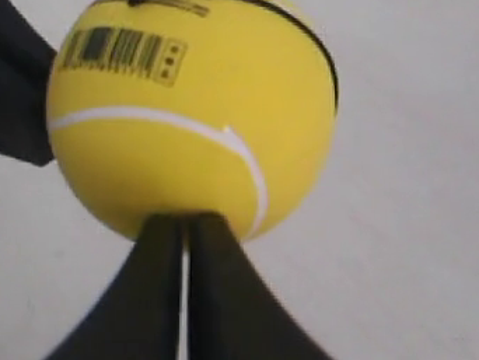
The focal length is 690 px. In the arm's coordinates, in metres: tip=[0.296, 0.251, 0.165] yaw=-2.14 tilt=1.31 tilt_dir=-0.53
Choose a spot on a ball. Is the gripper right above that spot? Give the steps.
Ball: at (192, 116)
Where the gripper would land: (189, 263)
Gap right in the picture ≈ 0.003 m
Gap up in the picture ≈ 0.007 m
Picture right, in the arm's axes = (cos(yaw), sin(yaw)) = (cos(-2.14), sin(-2.14)) = (-0.539, -0.842)
Picture up, in the arm's axes = (-sin(yaw), cos(yaw)) = (0.842, -0.539)
Move = gap right × picture right + gap up × picture up = 0.003 × (-0.539, -0.842) + 0.007 × (0.842, -0.539) = (0.004, -0.006) m
New position = tip + move = (0.296, 0.251) + (0.004, -0.006) = (0.300, 0.245) m
Distance to move = √(0.004² + (-0.006)²) = 0.007 m
Lined up (within 0.02 m)? 0.007 < 0.02, so yes
